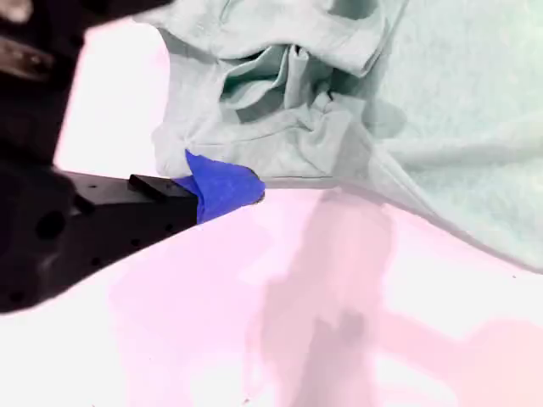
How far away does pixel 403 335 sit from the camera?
0.130 m

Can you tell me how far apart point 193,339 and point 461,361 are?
13.3cm

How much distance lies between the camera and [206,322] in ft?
0.624

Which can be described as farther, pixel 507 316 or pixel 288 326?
pixel 288 326

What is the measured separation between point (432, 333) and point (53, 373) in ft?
0.912

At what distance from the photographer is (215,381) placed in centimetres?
18.2

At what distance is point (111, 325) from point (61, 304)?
2.56 inches

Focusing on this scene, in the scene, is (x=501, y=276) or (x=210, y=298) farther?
(x=210, y=298)

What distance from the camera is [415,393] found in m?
0.126

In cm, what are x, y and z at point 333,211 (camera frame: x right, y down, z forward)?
(1.8, 0.7, 15.1)

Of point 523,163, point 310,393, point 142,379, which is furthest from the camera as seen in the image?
point 142,379

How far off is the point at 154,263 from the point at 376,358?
5.54 inches

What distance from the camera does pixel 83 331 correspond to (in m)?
0.255

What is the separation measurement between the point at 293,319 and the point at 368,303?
37 millimetres

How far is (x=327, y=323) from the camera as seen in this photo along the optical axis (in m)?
0.148

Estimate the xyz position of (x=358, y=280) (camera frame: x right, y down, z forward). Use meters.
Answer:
(0.026, 0.036, 0.142)

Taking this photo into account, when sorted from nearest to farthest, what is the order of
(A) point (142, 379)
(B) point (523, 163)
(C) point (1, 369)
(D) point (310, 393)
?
(B) point (523, 163)
(D) point (310, 393)
(A) point (142, 379)
(C) point (1, 369)

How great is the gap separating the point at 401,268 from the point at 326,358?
0.169 ft

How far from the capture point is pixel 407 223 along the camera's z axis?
0.133 meters

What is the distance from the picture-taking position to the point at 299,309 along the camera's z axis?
0.515 feet

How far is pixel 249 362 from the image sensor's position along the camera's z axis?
170mm

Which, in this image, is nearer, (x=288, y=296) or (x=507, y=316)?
(x=507, y=316)

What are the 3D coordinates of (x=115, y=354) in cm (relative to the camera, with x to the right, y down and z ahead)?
(-10.8, 10.9, 23.2)
